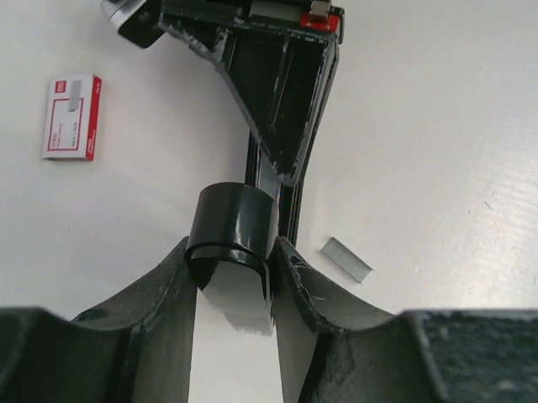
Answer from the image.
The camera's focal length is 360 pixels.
Q: Would you mind estimating how wide the small red-and-white box at (75, 88) is?
A: 4.1 cm
Q: Roughly how long would you say the small red-and-white box at (75, 88) is?
A: 6.8 cm
Q: Quick one: depth of the small red-and-white box at (75, 88)?
A: 28.4 cm
